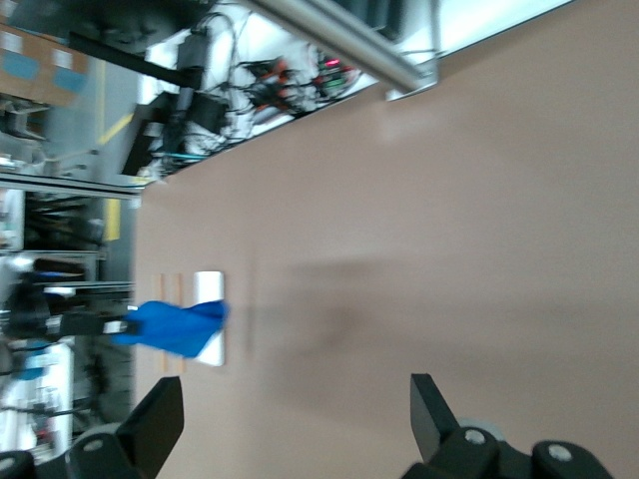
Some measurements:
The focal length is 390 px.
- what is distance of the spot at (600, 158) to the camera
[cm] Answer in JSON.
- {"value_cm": 44.6}
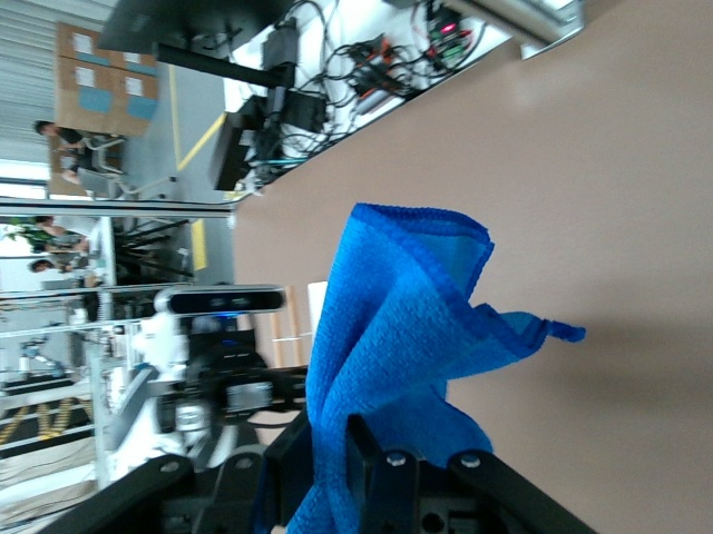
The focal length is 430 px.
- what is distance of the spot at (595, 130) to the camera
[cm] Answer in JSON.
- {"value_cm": 55.7}
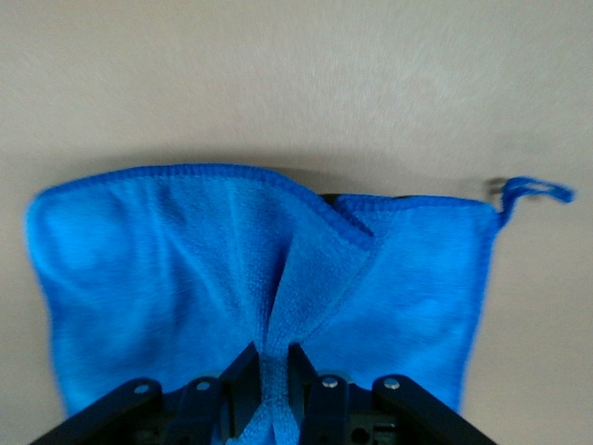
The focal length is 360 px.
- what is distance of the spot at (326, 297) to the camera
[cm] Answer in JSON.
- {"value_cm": 14.4}
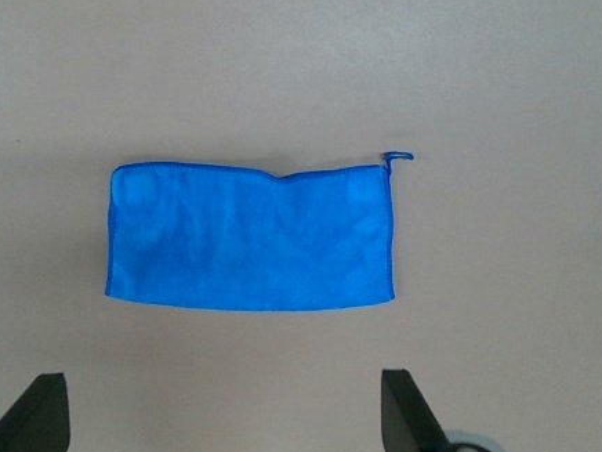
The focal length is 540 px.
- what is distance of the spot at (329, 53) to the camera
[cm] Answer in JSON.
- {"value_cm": 50.6}
